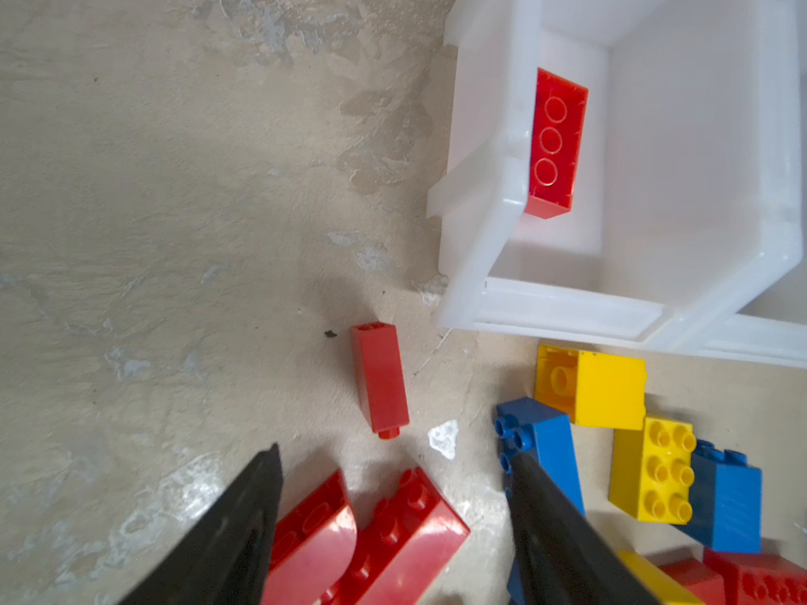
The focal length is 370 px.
(1) Suppose the slim red lego at pixel x=376, y=345 and the blue lego at pixel x=723, y=526 switched positions. On which side of the slim red lego at pixel x=376, y=345 would the blue lego at pixel x=723, y=526 then be, right or left?
Solution: left
(2) If this photo were flipped upside down, would the slim red lego at pixel x=376, y=345 appear above the blue lego at pixel x=723, y=526?
Solution: no
(3) If this camera image were flipped horizontally twice, which side of the slim red lego at pixel x=376, y=345 would the blue lego at pixel x=723, y=526 be on: left or right?
Solution: right
